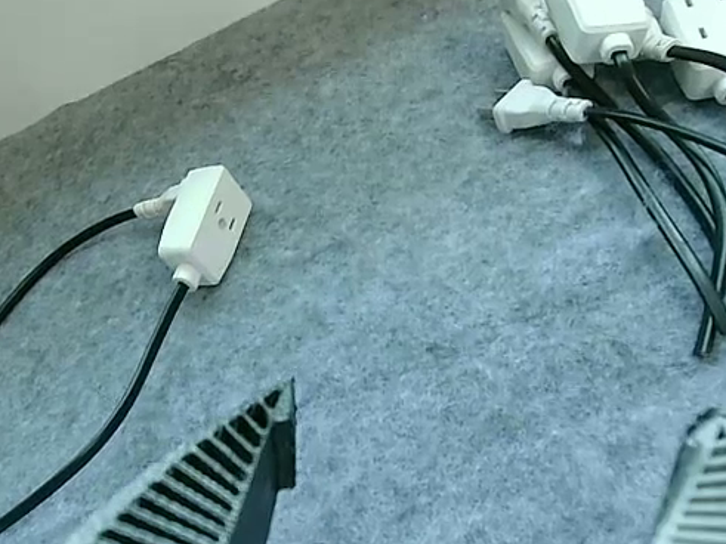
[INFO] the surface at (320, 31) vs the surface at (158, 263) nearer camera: surface at (158, 263)
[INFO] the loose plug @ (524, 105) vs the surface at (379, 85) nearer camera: loose plug @ (524, 105)
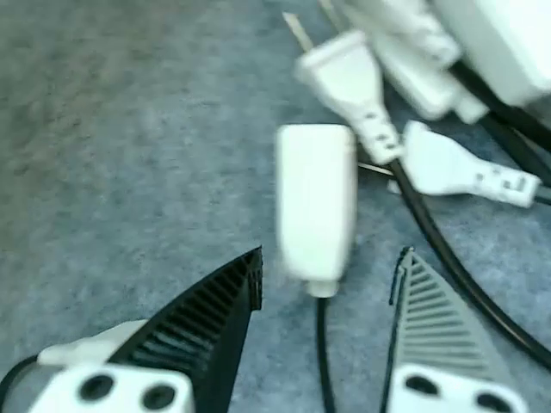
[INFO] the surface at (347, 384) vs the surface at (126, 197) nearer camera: surface at (347, 384)
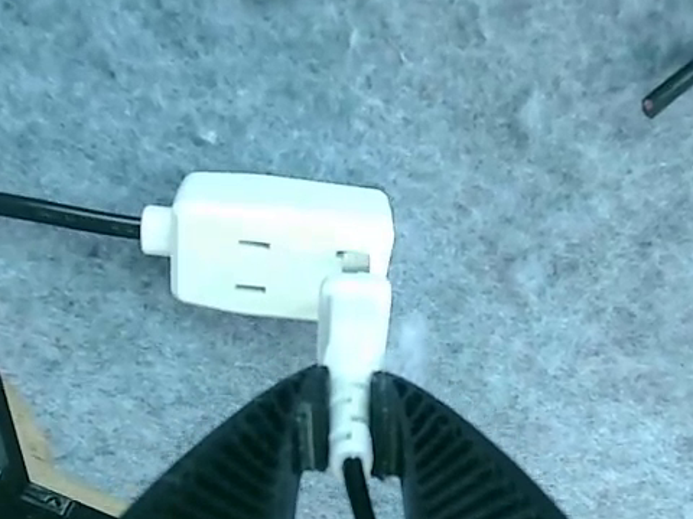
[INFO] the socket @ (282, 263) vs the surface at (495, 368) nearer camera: socket @ (282, 263)
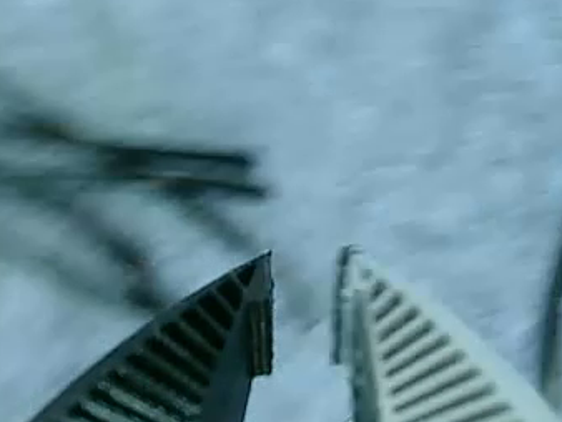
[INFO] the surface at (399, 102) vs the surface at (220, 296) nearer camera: surface at (220, 296)
